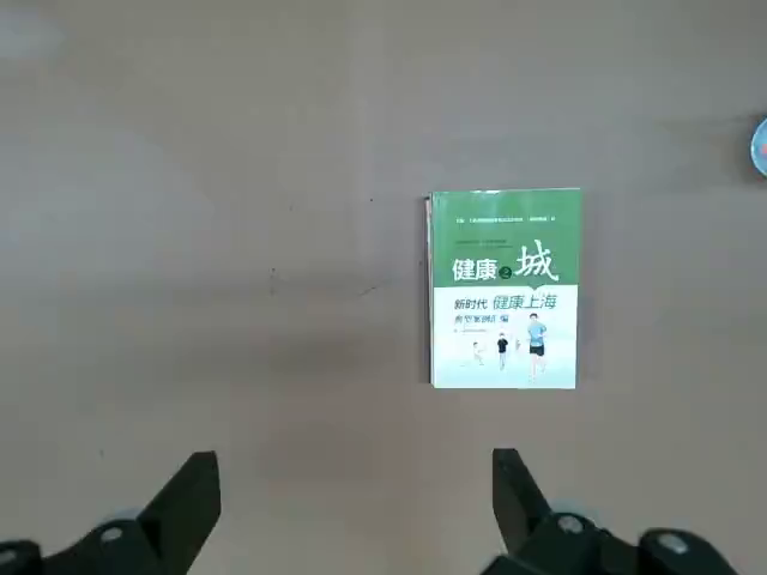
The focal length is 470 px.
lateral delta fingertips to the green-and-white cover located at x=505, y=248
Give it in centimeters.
My estimate is 14.9 centimeters right.
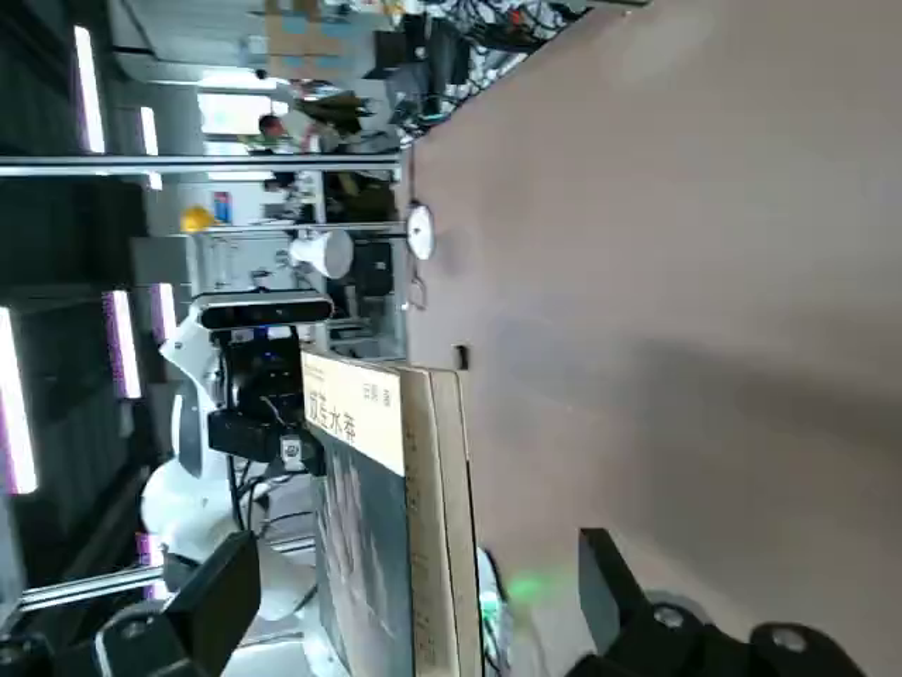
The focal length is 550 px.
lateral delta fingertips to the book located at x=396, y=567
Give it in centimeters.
My estimate is 2.1 centimeters left.
